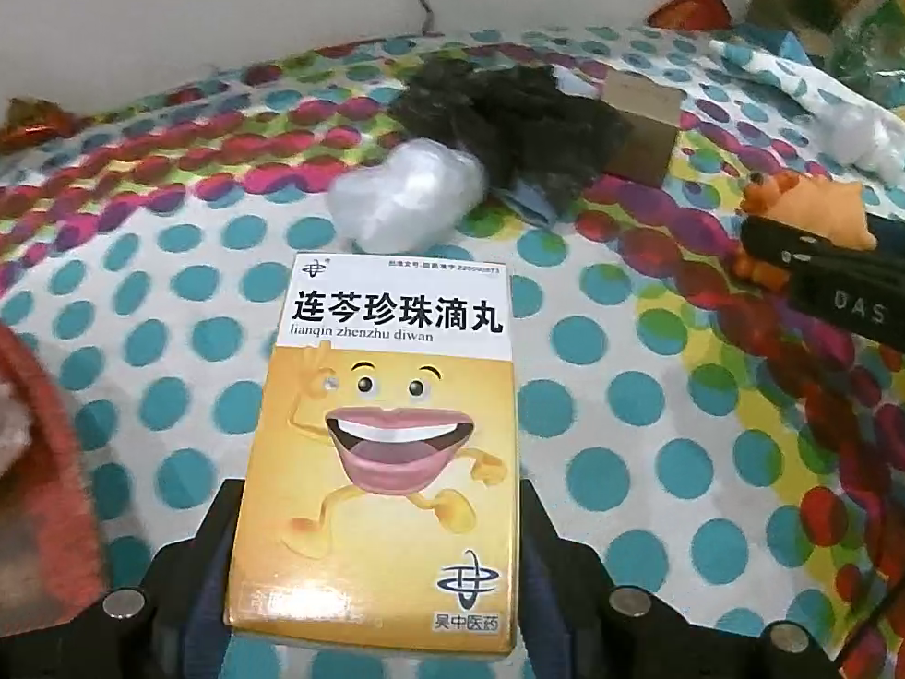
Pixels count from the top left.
Question: How far does the camera sit from the tan box located at (648,106), in centimeters? Roughly is fine. Format: JSON
Answer: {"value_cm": 25}

Question: Test: the yellow box located at (377,522) width greater than 3cm? Format: JSON
Answer: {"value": true}

